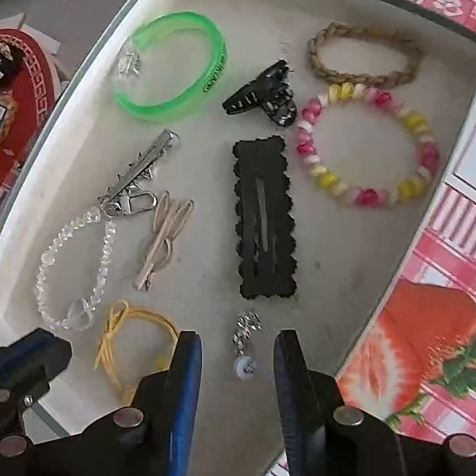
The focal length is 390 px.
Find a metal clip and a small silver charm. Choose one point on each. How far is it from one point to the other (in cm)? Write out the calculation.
Metal clip: pixel (124, 199), depth ≈ 21.6 cm
Small silver charm: pixel (246, 327), depth ≈ 19.0 cm
Offset across the image ≈ 9.6 cm
Depth offset = 21.6 − 19.0 = 2.6 cm
Straight-line distance = √(offset across the image² + depth offset²) = √(9.6² + 2.6²) = 9.9 cm
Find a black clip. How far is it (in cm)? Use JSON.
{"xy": [267, 90], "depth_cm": 18.8}
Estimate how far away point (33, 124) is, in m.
0.535
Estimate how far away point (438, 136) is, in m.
0.171
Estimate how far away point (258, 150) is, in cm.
19.2
